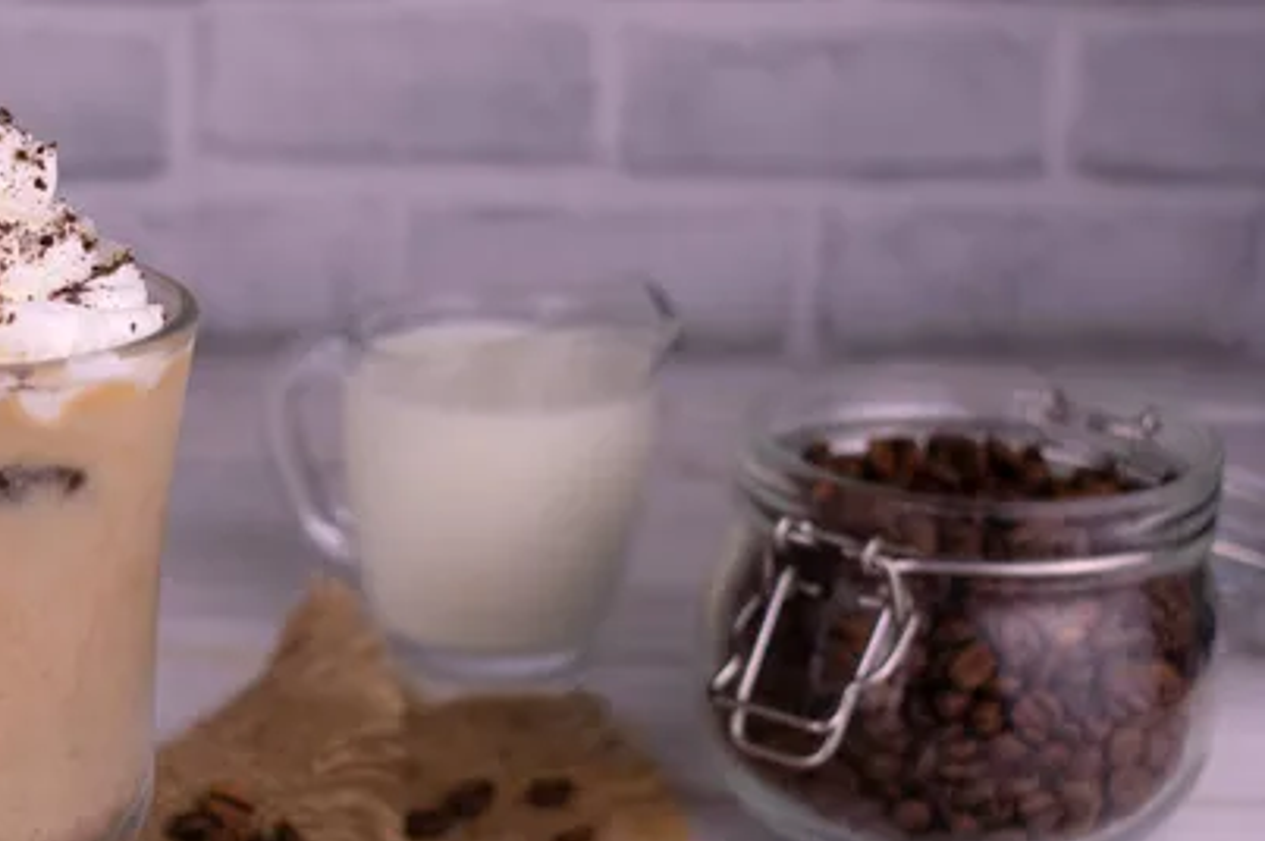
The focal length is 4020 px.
Query: Say the depth of the glass jar.
Result: 0.788 meters
Query: Give me the depth of the spot at pixel [820, 415].
Result: 0.867 meters
Query: Which of the spot at pixel [792, 619] and the spot at pixel [123, 318] is the camera farther from?
Result: The spot at pixel [792, 619]
Query: does the spot at pixel [133, 10] exceed 0.44 meters in distance from the camera
(Y/N)
Result: Y
Query: distance from the glass jar at pixel [968, 622] to the spot at pixel [792, 619]?
Result: 0.040 meters
